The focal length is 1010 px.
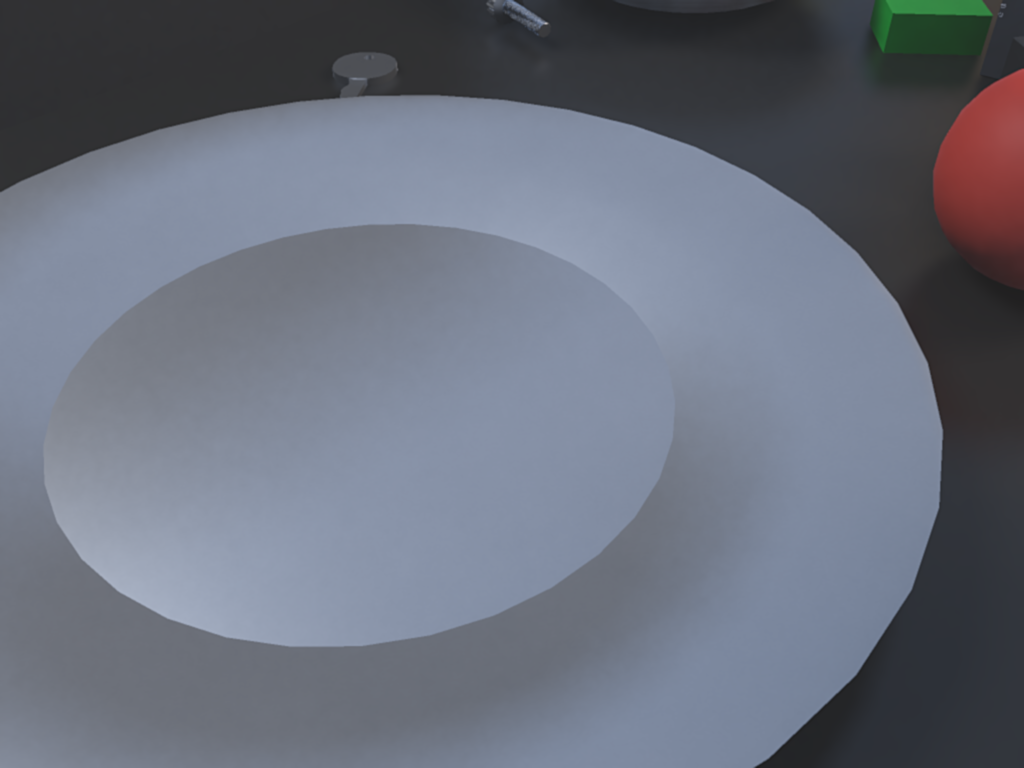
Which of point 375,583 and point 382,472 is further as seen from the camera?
point 382,472

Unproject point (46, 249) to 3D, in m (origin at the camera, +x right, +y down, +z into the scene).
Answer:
(-0.124, -0.036, 0.268)

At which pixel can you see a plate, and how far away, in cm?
[440,448], 22.3 cm

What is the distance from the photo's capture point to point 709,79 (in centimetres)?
37.6

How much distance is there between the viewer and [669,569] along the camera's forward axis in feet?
0.627

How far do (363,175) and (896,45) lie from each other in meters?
0.224

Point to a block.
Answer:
(931, 26)

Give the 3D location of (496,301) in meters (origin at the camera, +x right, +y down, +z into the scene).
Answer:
(-0.004, -0.022, 0.264)

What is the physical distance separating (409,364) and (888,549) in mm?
117

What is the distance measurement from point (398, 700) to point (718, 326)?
124 millimetres

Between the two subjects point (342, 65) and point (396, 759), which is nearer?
point (396, 759)

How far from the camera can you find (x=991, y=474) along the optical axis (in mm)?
221

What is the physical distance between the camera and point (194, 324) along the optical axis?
25.7 cm

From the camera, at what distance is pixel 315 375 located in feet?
0.793

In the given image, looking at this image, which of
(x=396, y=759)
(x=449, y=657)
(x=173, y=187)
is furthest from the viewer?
(x=173, y=187)

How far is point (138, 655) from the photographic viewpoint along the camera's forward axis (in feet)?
0.587

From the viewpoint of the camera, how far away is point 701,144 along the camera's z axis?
33.8 centimetres

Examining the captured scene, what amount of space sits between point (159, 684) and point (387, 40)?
301 millimetres

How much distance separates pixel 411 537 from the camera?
0.203m
